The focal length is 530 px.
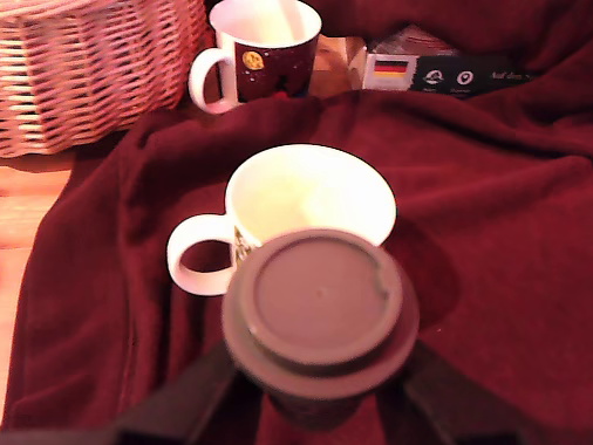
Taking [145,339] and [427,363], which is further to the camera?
[145,339]

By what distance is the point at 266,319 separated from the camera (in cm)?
9.2

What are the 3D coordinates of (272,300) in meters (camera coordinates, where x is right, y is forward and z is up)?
(-0.004, 0.094, -0.014)

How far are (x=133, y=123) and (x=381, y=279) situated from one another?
0.334 metres

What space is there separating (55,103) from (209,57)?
10.6 centimetres

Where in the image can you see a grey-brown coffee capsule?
[319, 306]

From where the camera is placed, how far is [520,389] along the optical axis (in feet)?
0.921

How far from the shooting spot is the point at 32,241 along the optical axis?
12.85 inches

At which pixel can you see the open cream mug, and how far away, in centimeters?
[309, 200], 30.3 centimeters

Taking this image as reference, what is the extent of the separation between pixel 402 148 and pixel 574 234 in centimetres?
13.5

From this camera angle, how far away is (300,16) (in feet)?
1.364

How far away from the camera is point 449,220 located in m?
0.356

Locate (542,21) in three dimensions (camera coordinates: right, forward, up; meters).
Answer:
(0.182, 0.391, 0.149)

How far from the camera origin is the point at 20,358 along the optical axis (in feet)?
0.889

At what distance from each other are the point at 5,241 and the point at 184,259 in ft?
0.376

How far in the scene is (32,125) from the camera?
1.117 feet

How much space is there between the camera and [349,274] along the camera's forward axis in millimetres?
98

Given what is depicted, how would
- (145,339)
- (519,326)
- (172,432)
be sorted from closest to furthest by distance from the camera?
(172,432), (145,339), (519,326)

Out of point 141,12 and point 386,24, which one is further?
point 386,24

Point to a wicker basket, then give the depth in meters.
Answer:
(55, 55), 0.318 meters
